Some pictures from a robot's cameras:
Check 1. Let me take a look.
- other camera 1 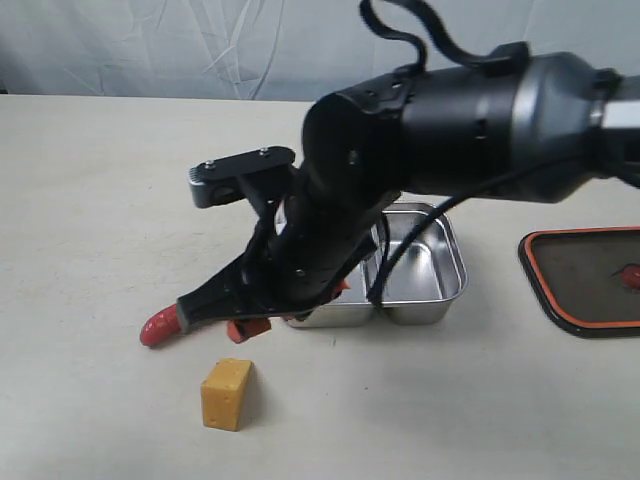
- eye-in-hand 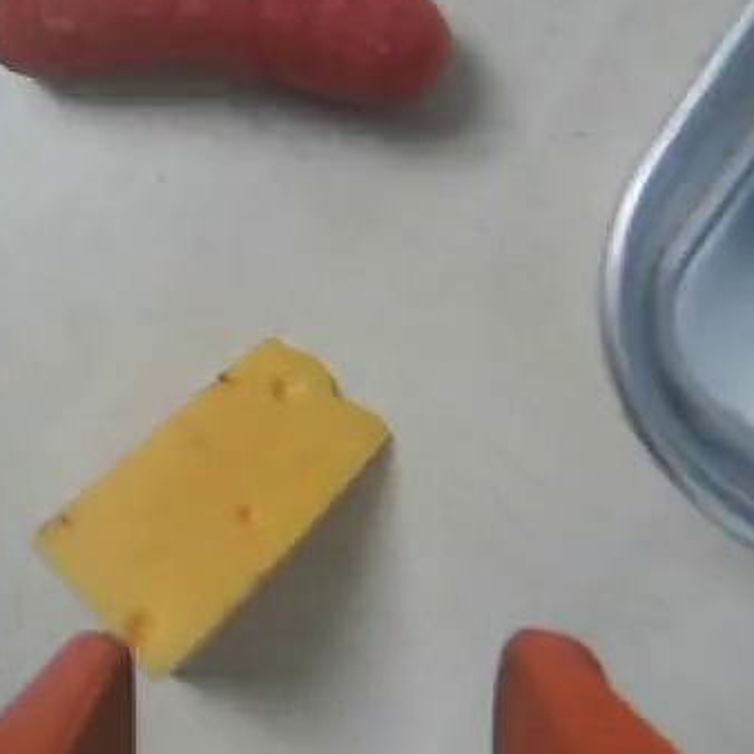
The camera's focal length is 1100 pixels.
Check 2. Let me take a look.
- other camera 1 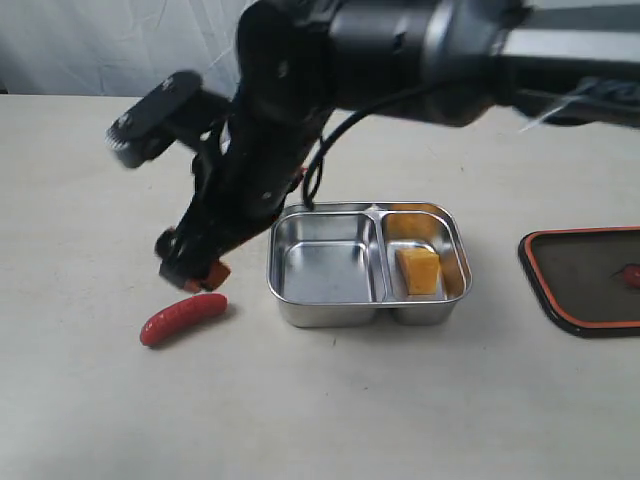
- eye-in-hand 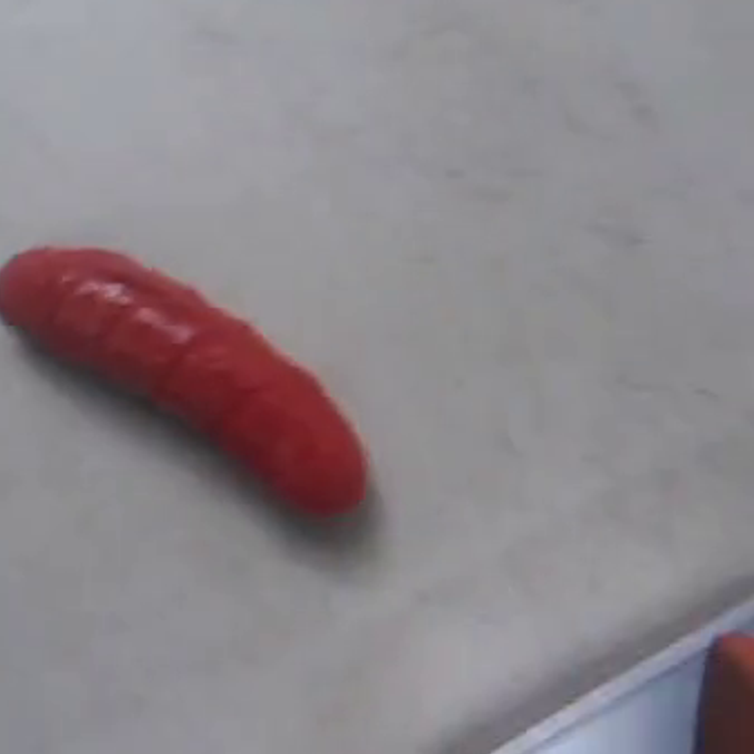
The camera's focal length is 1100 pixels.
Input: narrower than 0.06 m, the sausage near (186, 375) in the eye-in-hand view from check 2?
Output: Yes
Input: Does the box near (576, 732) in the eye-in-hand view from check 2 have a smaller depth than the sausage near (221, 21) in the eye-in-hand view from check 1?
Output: No
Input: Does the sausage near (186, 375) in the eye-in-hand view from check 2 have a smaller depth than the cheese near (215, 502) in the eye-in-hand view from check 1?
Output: No
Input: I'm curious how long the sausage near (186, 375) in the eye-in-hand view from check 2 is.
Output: Around 0.090 m
